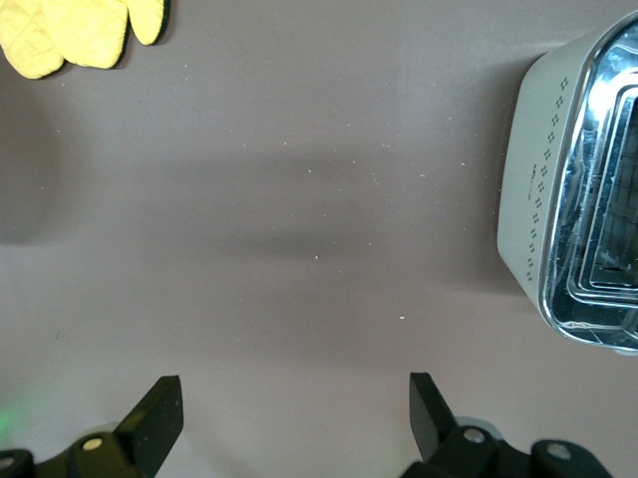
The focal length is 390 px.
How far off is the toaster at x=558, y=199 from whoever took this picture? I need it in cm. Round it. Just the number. 28
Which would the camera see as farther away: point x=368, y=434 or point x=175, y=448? point x=175, y=448
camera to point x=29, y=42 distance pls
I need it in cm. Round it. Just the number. 50
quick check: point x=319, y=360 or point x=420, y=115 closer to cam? point x=420, y=115
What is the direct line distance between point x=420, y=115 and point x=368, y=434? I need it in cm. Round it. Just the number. 47
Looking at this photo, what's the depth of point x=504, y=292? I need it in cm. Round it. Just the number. 49
